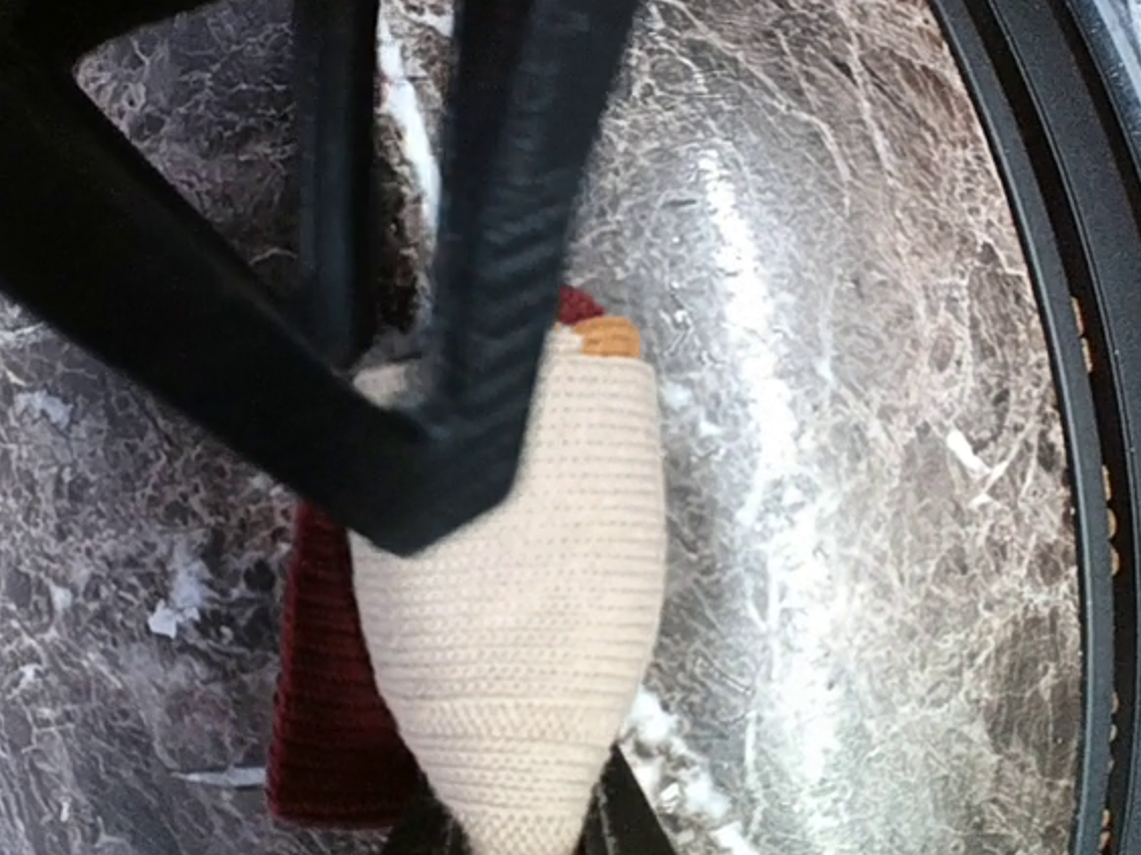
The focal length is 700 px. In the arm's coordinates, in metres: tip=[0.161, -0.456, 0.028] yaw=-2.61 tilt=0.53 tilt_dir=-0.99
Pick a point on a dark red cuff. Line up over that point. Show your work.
Dark red cuff: at (315, 716)
Where the gripper would land: (525, 757)
Offset right in the picture: about -0.028 m
Offset up in the picture: about 0.008 m
Picture right, in the arm's axes = (cos(yaw), sin(yaw)) = (cos(-2.61), sin(-2.61)) = (-0.862, -0.507)
Picture up, in the arm's axes = (-sin(yaw), cos(yaw)) = (0.507, -0.862)
Move = offset right * picture right + offset up * picture up = -0.028 * (-0.862, -0.507) + 0.008 * (0.507, -0.862) = (0.028, 0.007) m
Goal = tip + move = (0.161, -0.456) + (0.028, 0.007) = (0.189, -0.449) m
Distance to move = sqrt(0.028^2 + 0.007^2) = 0.029 m
Lined up before moving (within 0.02 m)? 0.029 >= 0.02, so no
